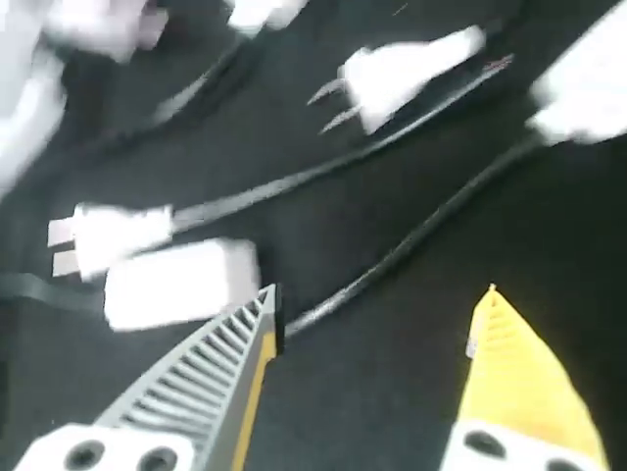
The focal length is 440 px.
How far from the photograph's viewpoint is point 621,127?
0.524 ft

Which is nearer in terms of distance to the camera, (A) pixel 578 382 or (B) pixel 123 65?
(A) pixel 578 382

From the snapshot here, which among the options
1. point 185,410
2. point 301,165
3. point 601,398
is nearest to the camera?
point 185,410

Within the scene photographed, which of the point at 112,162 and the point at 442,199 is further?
the point at 112,162

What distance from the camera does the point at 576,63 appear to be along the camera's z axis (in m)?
0.17

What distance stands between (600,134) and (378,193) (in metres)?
0.08

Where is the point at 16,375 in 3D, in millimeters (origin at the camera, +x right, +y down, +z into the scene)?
(-164, 78, 245)

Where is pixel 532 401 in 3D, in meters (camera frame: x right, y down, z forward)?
(0.043, 0.033, 0.086)

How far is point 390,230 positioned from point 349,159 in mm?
36

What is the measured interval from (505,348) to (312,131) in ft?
0.43

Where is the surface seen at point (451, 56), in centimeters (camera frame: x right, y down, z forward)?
(5.7, -7.3, 18.3)

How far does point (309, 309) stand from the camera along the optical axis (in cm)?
19.8

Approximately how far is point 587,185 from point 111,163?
223 millimetres

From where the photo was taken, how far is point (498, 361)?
0.10 m

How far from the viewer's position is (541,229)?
0.17m

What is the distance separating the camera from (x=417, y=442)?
0.18 meters

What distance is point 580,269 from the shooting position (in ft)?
0.54

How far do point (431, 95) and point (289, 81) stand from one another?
6.6 cm

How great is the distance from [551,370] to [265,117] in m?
0.16

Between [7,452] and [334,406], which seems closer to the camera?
[334,406]

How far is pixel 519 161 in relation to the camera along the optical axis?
0.17m

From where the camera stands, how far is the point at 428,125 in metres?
0.18

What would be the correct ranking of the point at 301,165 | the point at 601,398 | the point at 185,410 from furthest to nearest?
the point at 301,165 → the point at 601,398 → the point at 185,410
